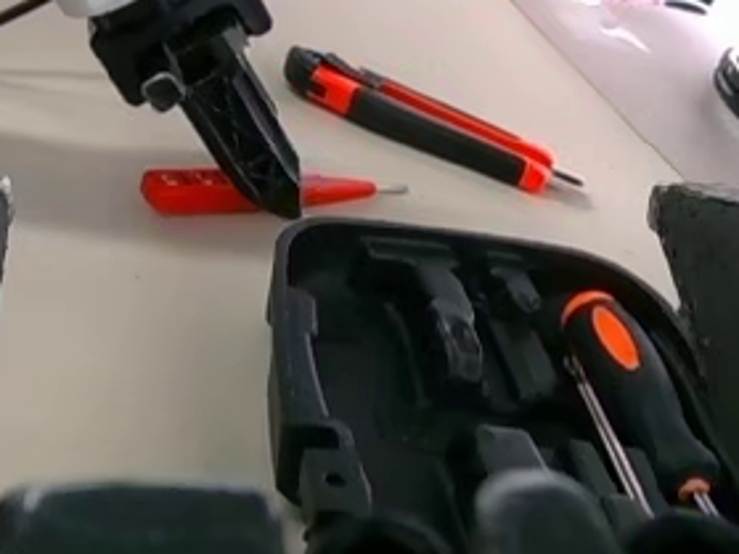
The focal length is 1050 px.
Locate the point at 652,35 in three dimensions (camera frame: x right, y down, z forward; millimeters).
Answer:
(197, -169, 741)

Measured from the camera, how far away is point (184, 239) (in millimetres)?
355

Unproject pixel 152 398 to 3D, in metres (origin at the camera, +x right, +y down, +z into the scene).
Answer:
(-0.059, 0.033, 0.284)

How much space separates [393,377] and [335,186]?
11.9cm

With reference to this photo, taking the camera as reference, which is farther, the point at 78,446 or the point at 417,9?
the point at 417,9

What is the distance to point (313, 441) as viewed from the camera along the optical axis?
265 mm

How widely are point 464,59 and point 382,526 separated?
57.6cm

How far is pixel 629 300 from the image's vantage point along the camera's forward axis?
35.8 cm

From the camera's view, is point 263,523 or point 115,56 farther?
point 115,56

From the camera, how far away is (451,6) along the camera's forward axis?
2.260 feet

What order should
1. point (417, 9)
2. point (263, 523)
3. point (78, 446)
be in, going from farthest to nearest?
point (417, 9) → point (78, 446) → point (263, 523)

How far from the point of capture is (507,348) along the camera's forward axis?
32.9 cm

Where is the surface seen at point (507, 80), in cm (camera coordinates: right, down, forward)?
(7.7, -11.1, 59.5)

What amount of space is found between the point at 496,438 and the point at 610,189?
24.5cm

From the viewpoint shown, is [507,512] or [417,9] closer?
[507,512]

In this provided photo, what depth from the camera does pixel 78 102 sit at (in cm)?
41.8

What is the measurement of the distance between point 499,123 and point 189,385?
295 millimetres

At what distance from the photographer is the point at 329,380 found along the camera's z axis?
0.30m

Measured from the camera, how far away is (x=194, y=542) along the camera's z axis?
0.05 metres

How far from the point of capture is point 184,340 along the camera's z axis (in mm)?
310

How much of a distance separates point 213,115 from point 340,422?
0.422 feet

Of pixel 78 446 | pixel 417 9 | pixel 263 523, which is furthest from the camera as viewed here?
pixel 417 9

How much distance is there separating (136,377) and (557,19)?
0.51 m
